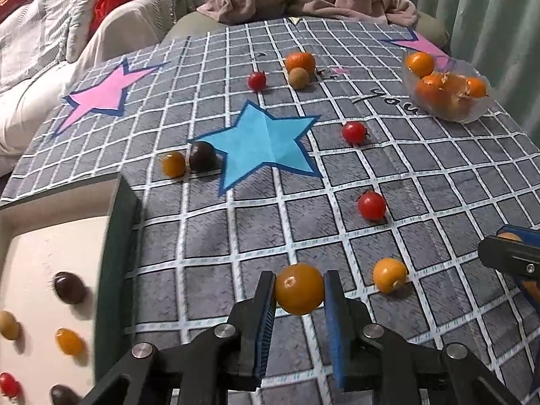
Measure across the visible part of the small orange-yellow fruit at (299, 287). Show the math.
True span ≈ 2.3 cm
Opposite edges: (299, 262), (299, 315)
Span in pixels = 315 − 262 = 53 px
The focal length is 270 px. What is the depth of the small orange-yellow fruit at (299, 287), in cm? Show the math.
Depth = focal length × true span / span in pixels = 270 × 2.3 / 53 = 11.7 cm
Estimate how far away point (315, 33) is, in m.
0.434
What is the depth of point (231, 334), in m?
0.077
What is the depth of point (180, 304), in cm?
16.0
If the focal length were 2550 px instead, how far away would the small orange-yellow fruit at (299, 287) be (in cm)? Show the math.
Depth = focal length × true span / span in pixels = 2550 × 2.3 / 53 = 110.7 cm
